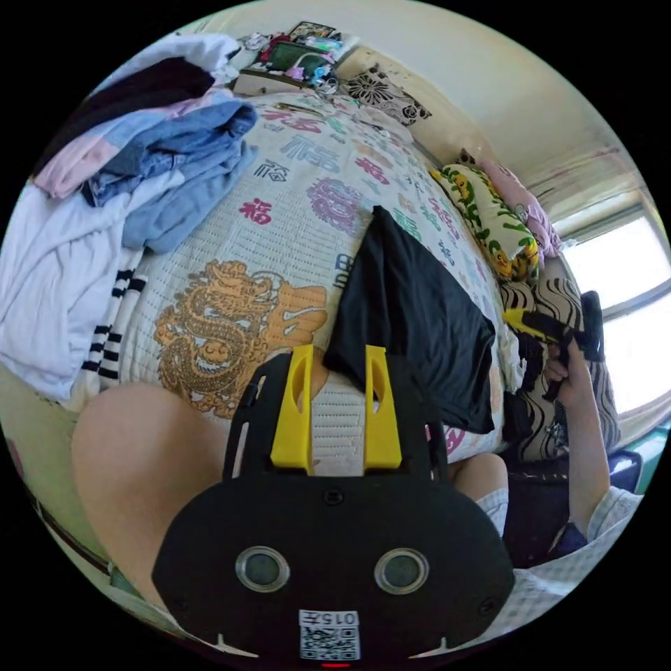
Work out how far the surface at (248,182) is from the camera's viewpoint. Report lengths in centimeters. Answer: 26.6
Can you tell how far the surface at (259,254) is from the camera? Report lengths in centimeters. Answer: 25.6
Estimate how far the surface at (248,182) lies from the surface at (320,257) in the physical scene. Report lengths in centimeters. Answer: 20.9
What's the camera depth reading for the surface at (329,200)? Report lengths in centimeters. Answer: 35.5
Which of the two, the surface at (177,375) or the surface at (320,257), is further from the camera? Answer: surface at (320,257)
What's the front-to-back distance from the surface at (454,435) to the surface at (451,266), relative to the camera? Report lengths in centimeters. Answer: 18.9
